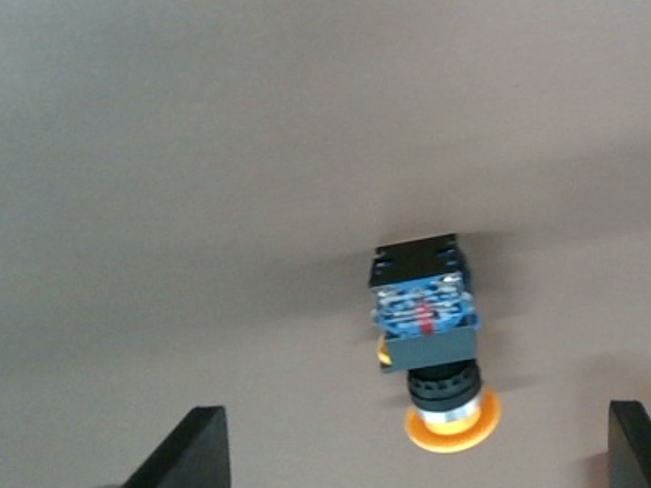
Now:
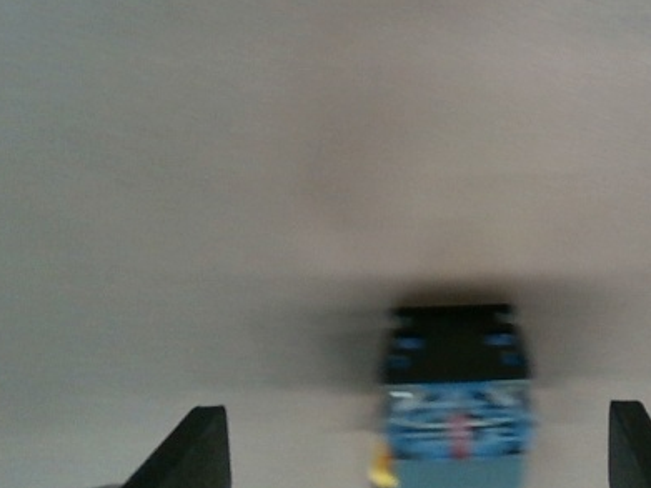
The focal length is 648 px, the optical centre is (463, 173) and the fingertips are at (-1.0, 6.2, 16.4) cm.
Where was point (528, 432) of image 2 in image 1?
[470, 308]
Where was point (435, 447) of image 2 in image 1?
[409, 327]
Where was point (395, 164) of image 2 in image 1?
[354, 147]
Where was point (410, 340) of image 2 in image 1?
[384, 262]
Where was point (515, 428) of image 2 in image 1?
[460, 307]
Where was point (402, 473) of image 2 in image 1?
[390, 349]
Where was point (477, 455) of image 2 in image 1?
[439, 329]
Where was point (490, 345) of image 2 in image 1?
[439, 257]
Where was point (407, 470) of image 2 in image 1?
[393, 346]
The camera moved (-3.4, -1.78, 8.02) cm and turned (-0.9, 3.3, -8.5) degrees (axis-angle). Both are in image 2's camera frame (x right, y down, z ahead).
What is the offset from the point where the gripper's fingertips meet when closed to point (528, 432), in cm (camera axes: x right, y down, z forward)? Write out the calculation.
In image 1: (470, 308)
Lens distortion: small
Corrected for the turn = (470, 308) rotated by (0.9, -3.3, 8.5) degrees = (414, 294)
Disparity in y = 294 − 432 = -138 px
Pixels from centre = 294 − 173 = 121 px
Depth = (focal length × move down − pixels from centre × move ahead) / disparity = (648 × (-1.78) − 121 × 8.02) / (-138) = (-1153.44 − 970.42) / (-138) = -2123.86 / (-138) = 15.4 cm
Right of the camera = (x − centre x) × depth / focal length = (528 − 463) × 15.4 / 648 = 1.5 cm
Down from the camera = (y − centre y) × depth / focal length = (432 − 173) × 15.4 / 648 = 6.2 cm
Offset = (right, down, depth) − fingertips = (1.5, 6.2, 15.4) − (-1.0, 6.2, 16.4) = (2.5, 0.0, -1.0) cm
If I closed now, would that point be between the fingertips? maybe
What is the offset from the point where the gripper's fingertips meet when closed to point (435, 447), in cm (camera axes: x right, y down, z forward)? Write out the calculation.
In image 1: (409, 327)
Lens distortion: small
Corrected for the turn = (409, 327) rotated by (0.9, -3.3, 8.5) degrees = (350, 305)
Disparity in y = 305 − 447 = -142 px
Pixels from centre = 305 − 173 = 132 px
Depth = (focal length × move down − pixels from centre × move ahead) / disparity = (648 × (-1.78) − 132 × 8.02) / (-142) = (-1153.44 − 1058.64) / (-142) = -2212.08 / (-142) = 15.6 cm
Right of the camera = (x − centre x) × depth / focal length = (435 − 463) × 15.6 / 648 = -0.7 cm
Down from the camera = (y − centre y) × depth / focal length = (447 − 173) × 15.6 / 648 = 6.6 cm
Offset = (right, down, depth) − fingertips = (-0.7, 6.6, 15.6) − (-1.0, 6.2, 16.4) = (0.3, 0.4, -0.8) cm
If I closed now, would that point be between the fingertips? yes
